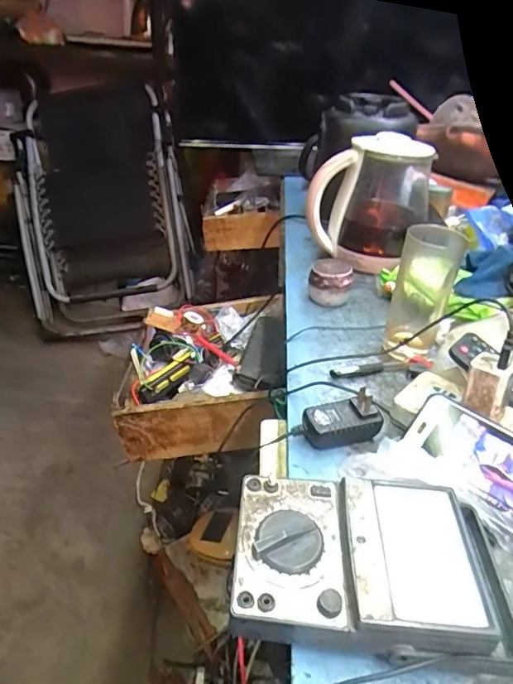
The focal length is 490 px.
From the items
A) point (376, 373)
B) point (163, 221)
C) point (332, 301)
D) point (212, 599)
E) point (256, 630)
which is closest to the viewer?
point (256, 630)

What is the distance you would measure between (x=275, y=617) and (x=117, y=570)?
3.559 ft

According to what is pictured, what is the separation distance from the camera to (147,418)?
0.697 m

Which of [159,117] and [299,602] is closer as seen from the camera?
[299,602]

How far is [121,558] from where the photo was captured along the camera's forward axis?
1.258 metres

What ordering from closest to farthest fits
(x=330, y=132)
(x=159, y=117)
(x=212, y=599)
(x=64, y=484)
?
(x=330, y=132) < (x=212, y=599) < (x=64, y=484) < (x=159, y=117)

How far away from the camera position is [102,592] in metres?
1.194

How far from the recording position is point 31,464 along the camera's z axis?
4.878ft

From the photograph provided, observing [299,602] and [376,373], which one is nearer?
[299,602]

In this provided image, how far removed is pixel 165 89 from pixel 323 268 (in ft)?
5.009

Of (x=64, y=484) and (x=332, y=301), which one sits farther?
(x=64, y=484)

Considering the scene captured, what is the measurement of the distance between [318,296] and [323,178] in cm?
19.5

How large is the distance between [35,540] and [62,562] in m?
0.100

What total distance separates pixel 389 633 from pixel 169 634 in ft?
3.221

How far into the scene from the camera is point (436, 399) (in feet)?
1.519

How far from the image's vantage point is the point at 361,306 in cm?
71.4

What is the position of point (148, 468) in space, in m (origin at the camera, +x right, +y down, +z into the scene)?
(-0.328, 0.383, 1.485)

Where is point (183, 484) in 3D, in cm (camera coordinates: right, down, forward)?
(-20.8, 40.5, 138.7)

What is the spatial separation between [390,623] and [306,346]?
0.374m

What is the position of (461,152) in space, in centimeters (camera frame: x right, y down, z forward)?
(42.6, -39.3, 101.6)

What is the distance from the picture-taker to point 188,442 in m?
0.727

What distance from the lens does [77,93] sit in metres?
1.671

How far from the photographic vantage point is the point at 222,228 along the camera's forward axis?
137.7 centimetres
